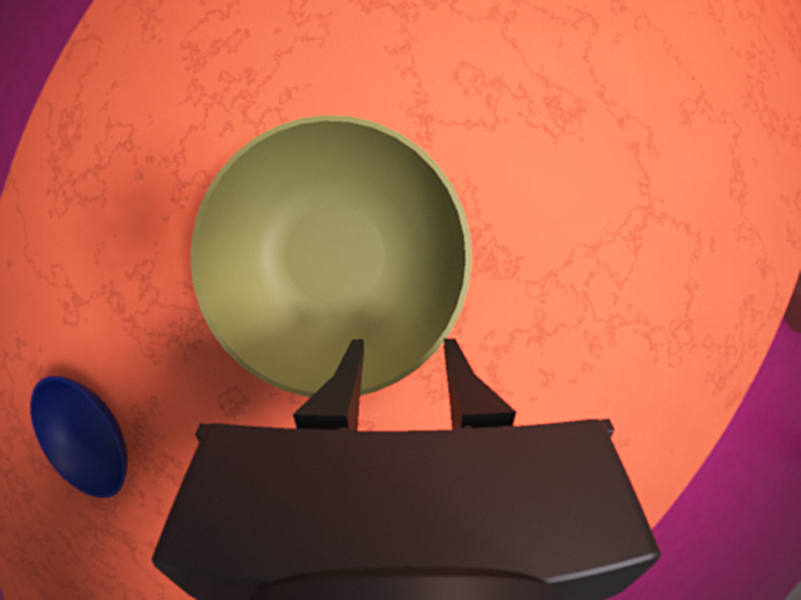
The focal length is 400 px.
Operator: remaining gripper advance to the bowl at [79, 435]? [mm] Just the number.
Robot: 14
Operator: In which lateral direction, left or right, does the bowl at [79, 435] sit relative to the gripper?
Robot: left
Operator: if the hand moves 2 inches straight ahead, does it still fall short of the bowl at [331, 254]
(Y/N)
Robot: Y
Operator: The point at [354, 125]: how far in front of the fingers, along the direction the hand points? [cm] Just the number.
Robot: 5.7
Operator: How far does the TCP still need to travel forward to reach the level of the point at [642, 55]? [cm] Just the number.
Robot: 13.0
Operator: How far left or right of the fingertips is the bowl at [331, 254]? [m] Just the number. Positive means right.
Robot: -0.040
